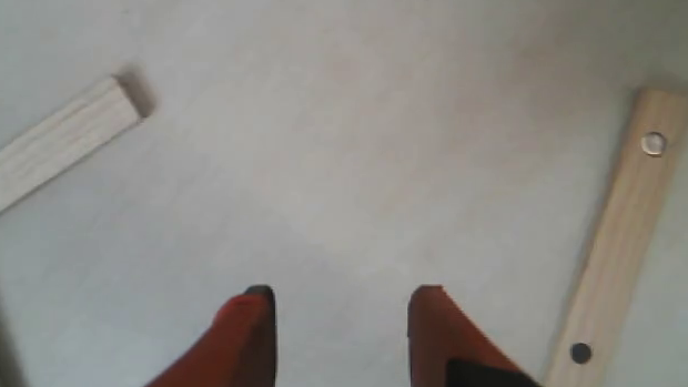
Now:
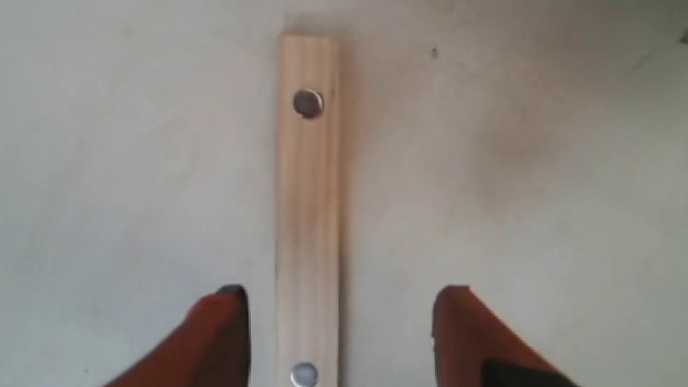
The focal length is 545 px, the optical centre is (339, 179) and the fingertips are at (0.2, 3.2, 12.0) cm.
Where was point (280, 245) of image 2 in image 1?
[594, 248]
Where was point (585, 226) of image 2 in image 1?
out of view
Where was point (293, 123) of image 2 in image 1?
[637, 156]
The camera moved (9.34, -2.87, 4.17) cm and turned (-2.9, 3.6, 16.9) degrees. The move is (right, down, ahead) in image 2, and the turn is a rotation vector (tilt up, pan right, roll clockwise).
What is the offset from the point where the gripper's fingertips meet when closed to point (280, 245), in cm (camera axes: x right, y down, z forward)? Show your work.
Same point in image 1: (594, 248)
Lens distortion: small
Corrected for the turn = (594, 248) rotated by (2.9, -3.6, -16.9) degrees = (558, 149)
Shift in x = 558 - 280 = 278 px
Pixels from centre = 558 - 339 = 219 px
Depth = (focal length * move right - pixels from centre * move ahead) / shift = (545 * 9.34 - 219 * 4.17) / 278 = (5090.3 - 913.23) / 278 = 4177.07 / 278 = 15.0 cm
Right of the camera = (x - centre x) * depth / focal length = (280 - 339) * 15.0 / 545 = -1.6 cm
Down from the camera = (y - centre y) * depth / focal length = (245 - 179) * 15.0 / 545 = 1.8 cm
From the fingertips = (right, down, depth) - fingertips = (-1.6, 1.8, 15.0) - (0.2, 3.2, 12.0) = (-1.8, -1.4, 3.0) cm
Between the fingers? no
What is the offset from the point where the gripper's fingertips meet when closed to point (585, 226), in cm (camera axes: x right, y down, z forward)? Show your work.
Same point in image 1: out of view, so can't triangulate
Depth by eye ~ 15.9 cm
Right of the camera = (x - centre x) * depth / focal length = (585 - 339) * 15.9 / 545 = 7.2 cm
Down from the camera = (y - centre y) * depth / focal length = (226 - 179) * 15.9 / 545 = 1.4 cm
From the fingertips = (right, down, depth) - fingertips = (7.2, 1.4, 15.9) - (0.2, 3.2, 12.0) = (7.0, -1.8, 3.9) cm
Between the fingers? no
